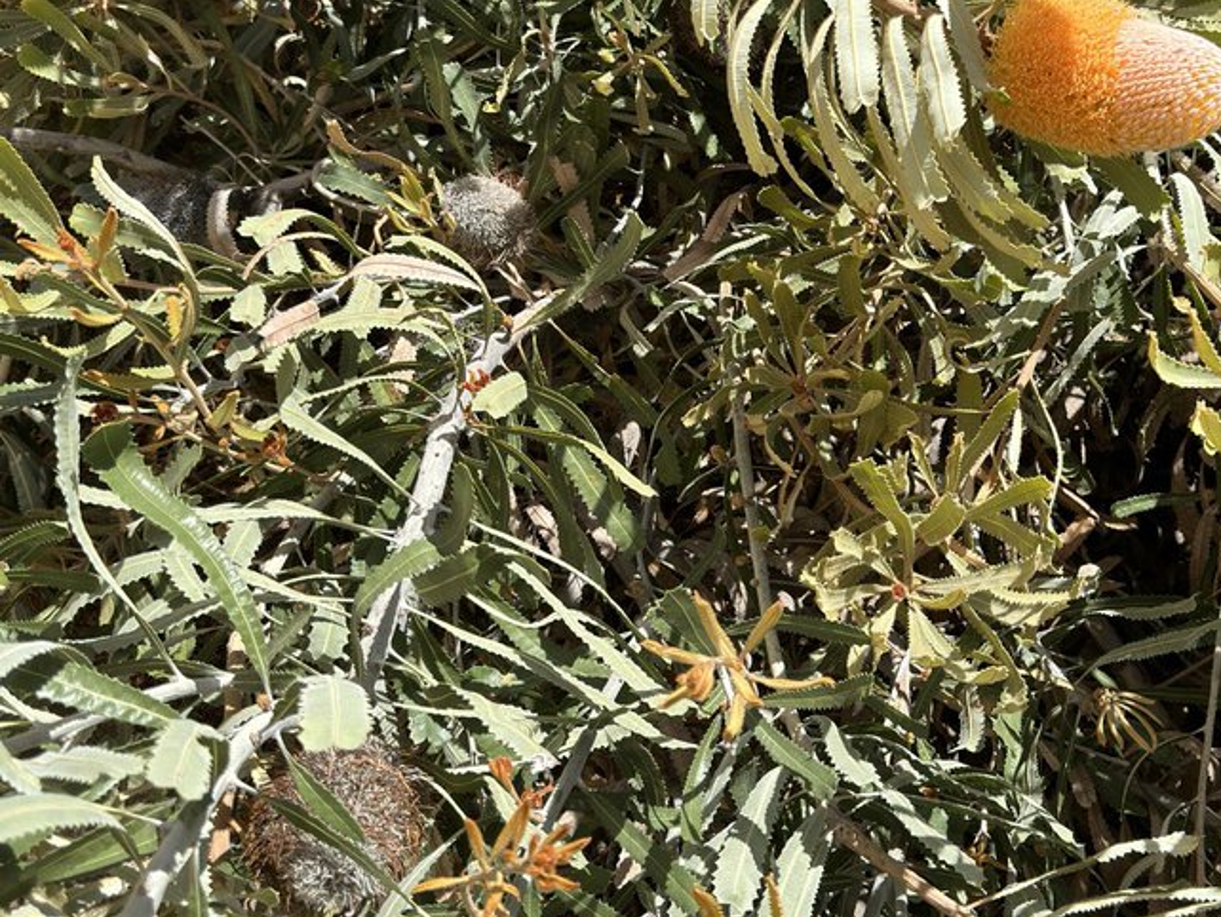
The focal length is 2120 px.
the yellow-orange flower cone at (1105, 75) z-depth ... 816 mm
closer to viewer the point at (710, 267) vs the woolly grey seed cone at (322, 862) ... the woolly grey seed cone at (322, 862)
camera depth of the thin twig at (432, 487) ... 929 mm
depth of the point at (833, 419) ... 1006 mm
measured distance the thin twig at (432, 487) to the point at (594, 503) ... 79 mm
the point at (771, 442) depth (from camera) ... 1075 mm
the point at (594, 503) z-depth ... 971 mm
